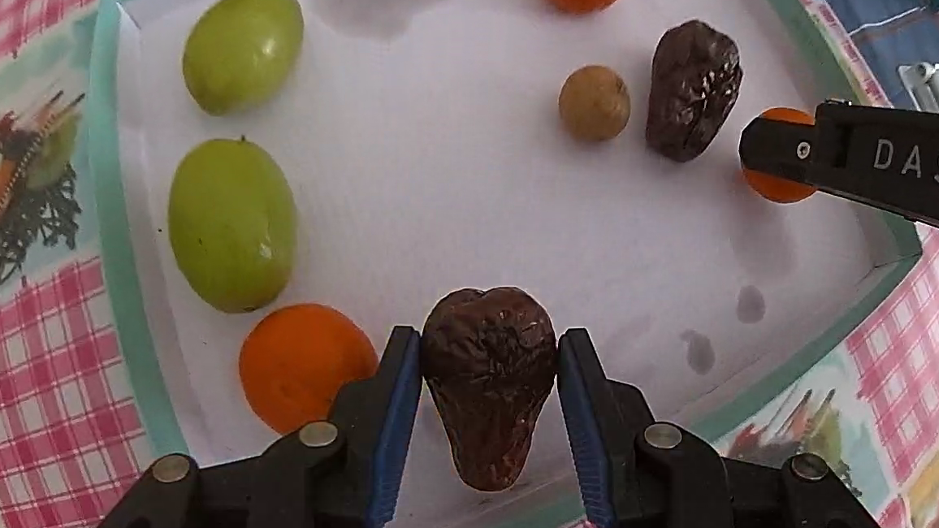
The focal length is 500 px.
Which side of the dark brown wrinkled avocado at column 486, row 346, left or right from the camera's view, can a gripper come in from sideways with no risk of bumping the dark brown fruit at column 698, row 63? left
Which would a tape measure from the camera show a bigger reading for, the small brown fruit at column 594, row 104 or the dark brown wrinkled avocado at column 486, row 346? the small brown fruit
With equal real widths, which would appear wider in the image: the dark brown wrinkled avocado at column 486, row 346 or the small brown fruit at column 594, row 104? the dark brown wrinkled avocado
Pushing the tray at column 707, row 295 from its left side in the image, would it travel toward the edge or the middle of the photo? the edge
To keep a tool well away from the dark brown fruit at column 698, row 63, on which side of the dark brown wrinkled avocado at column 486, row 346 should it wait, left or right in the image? left
